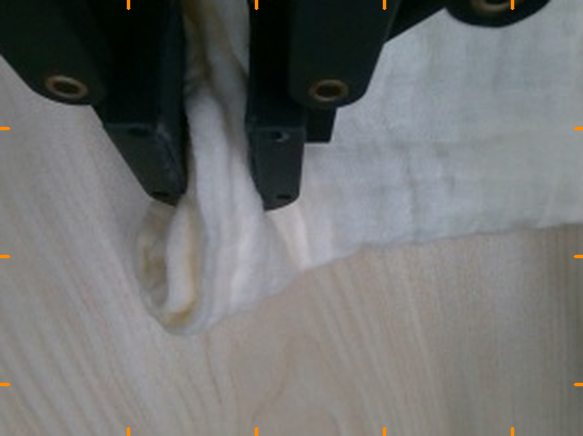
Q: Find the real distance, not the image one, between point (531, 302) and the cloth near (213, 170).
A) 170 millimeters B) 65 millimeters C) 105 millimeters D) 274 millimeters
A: C
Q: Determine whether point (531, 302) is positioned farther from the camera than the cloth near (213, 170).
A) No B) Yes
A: B
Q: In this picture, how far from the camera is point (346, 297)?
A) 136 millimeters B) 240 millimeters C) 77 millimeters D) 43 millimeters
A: A
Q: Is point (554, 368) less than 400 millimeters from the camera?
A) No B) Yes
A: B
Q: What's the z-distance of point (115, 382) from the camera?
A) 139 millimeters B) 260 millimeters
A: A
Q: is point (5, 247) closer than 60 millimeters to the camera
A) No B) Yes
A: A
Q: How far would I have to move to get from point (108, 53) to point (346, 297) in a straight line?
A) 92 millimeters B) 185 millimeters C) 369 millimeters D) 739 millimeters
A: A
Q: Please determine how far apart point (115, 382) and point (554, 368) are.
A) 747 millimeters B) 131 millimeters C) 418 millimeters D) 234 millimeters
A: B
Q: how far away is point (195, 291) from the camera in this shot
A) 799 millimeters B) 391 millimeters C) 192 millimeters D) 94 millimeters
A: D
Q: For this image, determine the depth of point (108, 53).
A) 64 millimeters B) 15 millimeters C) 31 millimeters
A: A
